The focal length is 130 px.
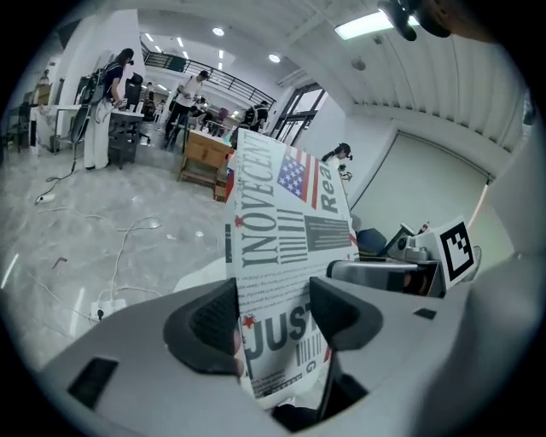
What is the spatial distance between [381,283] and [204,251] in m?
1.142

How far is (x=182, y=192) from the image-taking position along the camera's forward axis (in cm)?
149.7

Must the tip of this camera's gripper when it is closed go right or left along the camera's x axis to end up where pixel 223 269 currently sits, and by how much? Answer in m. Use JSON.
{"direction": "left", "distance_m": 0.296}

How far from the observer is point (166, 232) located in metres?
0.911

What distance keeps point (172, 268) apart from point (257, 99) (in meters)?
7.867

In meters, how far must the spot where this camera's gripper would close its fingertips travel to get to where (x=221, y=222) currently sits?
1.434

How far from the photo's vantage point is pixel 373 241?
1441 millimetres

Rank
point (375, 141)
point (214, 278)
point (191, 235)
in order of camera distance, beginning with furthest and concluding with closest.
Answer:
1. point (375, 141)
2. point (191, 235)
3. point (214, 278)

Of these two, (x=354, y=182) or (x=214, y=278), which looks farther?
(x=354, y=182)

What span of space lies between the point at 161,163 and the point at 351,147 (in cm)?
345.9

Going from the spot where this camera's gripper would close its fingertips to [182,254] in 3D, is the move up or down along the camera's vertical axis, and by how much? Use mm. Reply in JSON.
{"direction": "down", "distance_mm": 241}

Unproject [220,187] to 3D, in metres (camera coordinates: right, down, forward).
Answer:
(-0.824, -0.457, 1.936)

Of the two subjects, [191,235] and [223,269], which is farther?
[191,235]

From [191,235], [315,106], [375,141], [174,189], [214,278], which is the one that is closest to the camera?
[214,278]

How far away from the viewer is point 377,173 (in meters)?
1.865

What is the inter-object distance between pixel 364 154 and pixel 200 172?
2896 mm

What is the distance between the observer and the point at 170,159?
5.529 ft

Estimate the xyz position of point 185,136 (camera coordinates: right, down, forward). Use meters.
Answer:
(-1.516, -1.397, 1.781)

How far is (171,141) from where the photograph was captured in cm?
202.7

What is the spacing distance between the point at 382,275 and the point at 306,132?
168.07 inches

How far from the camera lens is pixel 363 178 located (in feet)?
6.221

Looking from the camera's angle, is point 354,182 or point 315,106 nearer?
point 354,182

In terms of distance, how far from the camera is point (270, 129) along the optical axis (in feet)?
19.602

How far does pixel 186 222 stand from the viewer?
1134mm

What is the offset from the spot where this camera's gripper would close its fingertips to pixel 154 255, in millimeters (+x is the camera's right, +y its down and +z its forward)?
(-842, 227, 594)

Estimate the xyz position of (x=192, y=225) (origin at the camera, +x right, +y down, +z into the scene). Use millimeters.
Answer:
(-782, 94, 1139)

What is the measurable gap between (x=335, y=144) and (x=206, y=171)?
2715 millimetres
